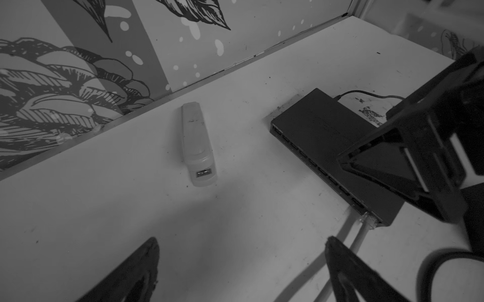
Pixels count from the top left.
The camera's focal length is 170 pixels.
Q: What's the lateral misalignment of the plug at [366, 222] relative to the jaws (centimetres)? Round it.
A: Best guess: 14 cm to the right.
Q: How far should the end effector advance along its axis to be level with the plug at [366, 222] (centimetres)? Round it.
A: Approximately 7 cm.
